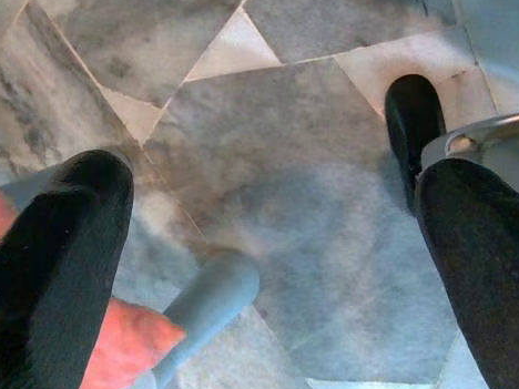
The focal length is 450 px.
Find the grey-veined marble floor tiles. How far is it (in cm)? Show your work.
Pixel: (253, 102)
Edge pixels: (242, 72), (351, 379)
Apparent span = sqrt((351 - 242)**2 + (379 - 72)**2) = 326 px
Actual span ~ 47.9 cm
Distance from the camera = focal length * actual span / apparent span = 450 * 47.9 / 326 = 66.1 cm
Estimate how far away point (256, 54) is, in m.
0.66
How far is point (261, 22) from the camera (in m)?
0.65
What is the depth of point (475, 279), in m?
0.08
